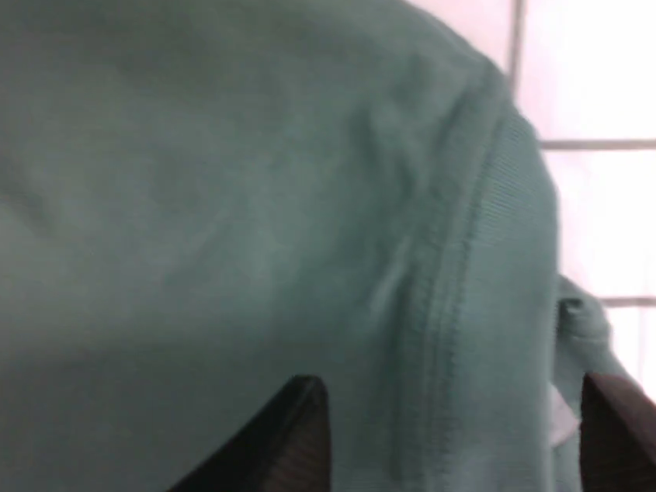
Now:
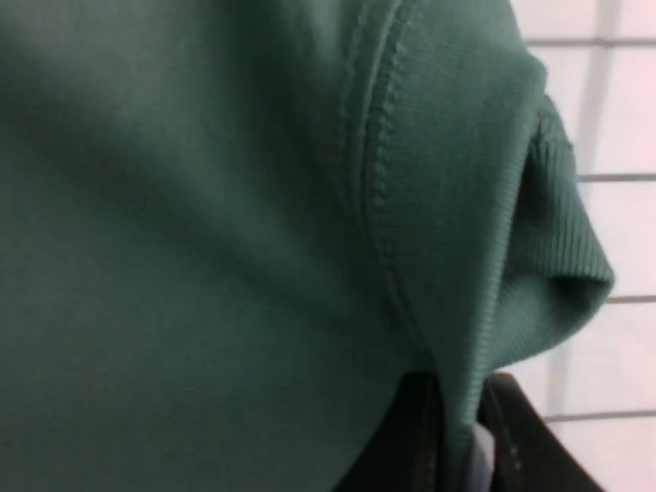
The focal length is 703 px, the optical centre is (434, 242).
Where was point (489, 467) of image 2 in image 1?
on the gripper
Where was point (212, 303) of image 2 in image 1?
out of view
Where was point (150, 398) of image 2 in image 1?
out of view
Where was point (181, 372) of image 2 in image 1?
out of view
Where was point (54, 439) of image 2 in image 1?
out of view
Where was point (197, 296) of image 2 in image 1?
out of view
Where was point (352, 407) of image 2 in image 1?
out of view
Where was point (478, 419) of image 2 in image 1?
on the gripper
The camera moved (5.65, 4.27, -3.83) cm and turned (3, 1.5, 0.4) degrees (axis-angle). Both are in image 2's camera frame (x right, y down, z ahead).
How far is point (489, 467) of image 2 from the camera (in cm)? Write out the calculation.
In image 1: it moves with the camera, so can't triangulate
Depth by eye ≈ 9.2 cm
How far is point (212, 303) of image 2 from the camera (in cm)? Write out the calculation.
In image 1: out of view, so can't triangulate
Depth by eye ≈ 14.7 cm
